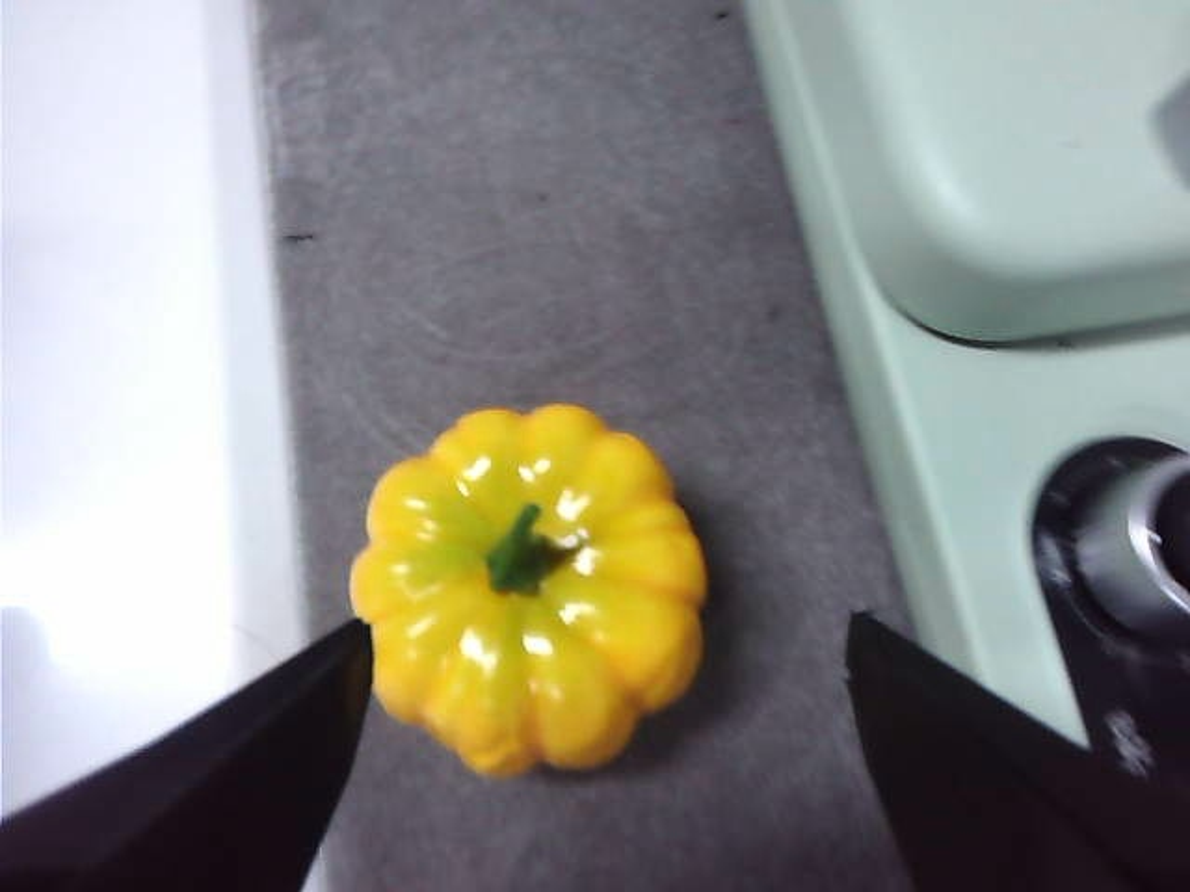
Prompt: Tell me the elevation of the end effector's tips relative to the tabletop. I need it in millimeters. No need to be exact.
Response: Around 99 mm.

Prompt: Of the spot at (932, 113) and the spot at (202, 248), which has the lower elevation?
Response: The spot at (202, 248).

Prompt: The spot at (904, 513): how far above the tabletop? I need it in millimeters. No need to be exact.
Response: Around 46 mm.

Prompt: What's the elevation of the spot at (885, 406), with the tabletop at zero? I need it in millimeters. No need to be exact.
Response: Around 50 mm.

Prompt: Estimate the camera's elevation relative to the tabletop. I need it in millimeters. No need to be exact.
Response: Around 225 mm.

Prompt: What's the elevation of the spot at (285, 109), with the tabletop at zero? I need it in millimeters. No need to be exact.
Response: Around 0 mm.

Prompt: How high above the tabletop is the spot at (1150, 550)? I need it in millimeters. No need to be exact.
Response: Around 76 mm.

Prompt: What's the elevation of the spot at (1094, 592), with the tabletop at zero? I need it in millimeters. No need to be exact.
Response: Around 60 mm.

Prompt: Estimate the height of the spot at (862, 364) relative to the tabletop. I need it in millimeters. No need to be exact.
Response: Around 46 mm.

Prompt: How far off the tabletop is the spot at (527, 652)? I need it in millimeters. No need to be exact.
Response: Around 53 mm.

